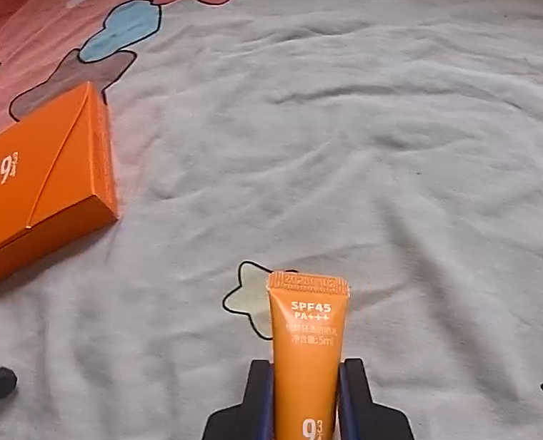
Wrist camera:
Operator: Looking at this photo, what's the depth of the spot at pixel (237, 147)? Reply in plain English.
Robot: Around 19.3 cm.
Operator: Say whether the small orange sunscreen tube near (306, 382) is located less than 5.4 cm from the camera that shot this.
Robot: no
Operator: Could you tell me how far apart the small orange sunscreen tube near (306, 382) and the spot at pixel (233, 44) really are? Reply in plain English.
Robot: Around 18.6 cm, point to point.
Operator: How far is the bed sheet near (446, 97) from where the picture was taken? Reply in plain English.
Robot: That's 18.3 cm.
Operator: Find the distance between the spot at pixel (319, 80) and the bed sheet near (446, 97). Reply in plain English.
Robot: Around 6.0 cm.
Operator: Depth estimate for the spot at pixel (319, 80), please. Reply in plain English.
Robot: Somewhere near 20.2 cm.
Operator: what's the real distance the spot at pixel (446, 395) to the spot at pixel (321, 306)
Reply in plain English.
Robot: About 5.5 cm apart.
